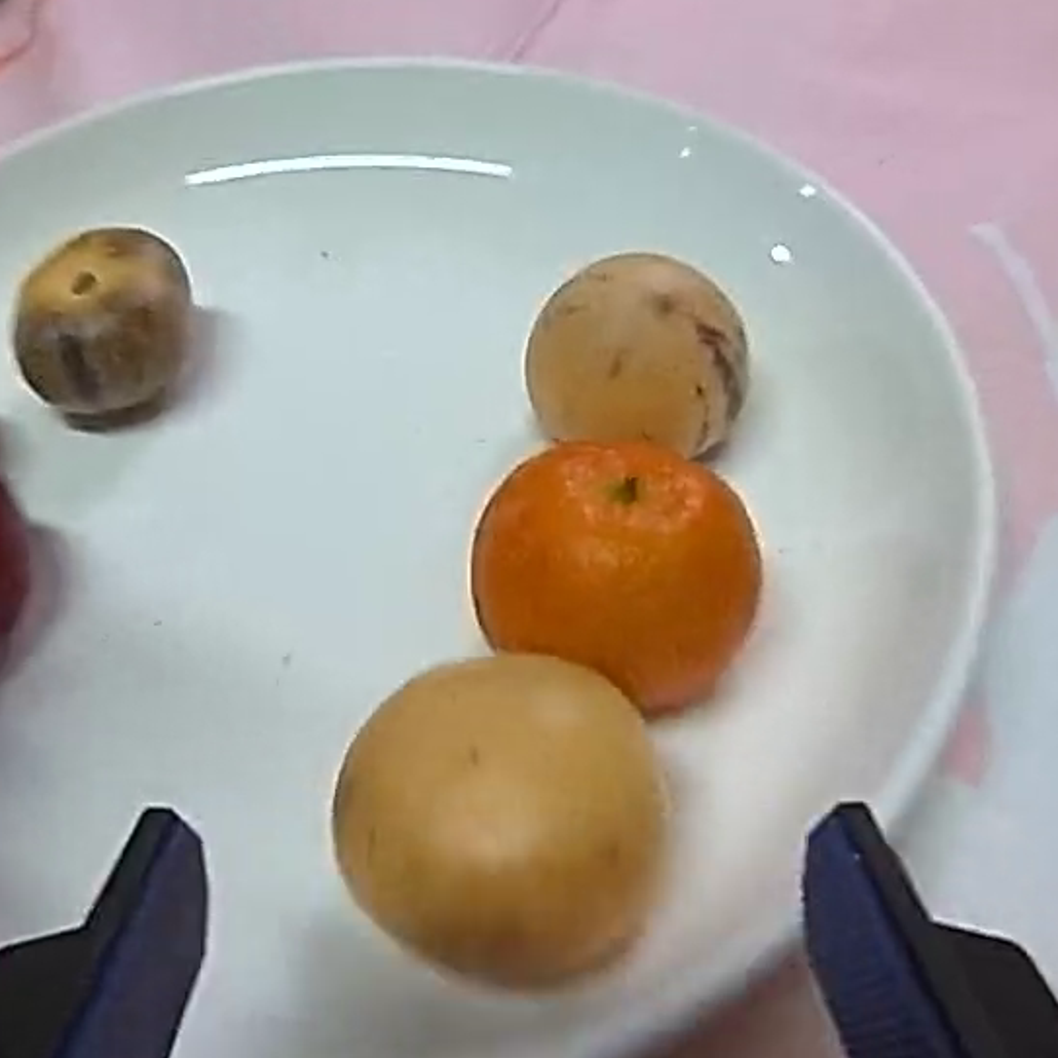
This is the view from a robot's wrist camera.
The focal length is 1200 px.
Query: Suppose someone rolled the small tan fruit at (100,330) directly at the orange at (620,560). Would it head toward the right or left of the photo?
Result: Right.
Query: Cutting away the image from the bottom up, is the small tan fruit at (100,330) gone before the tan round fruit at (501,805)?
Result: No.
Query: Suppose this photo were printed on window glass so it reads correctly from indoors. Seen from outdoors, is the tan round fruit at (501,805) to the right or left of the small tan fruit at (100,330)?
Result: Left.
Query: Would the lens need a shorter focus distance for the small tan fruit at (100,330) than for the tan round fruit at (501,805)?
Result: No.
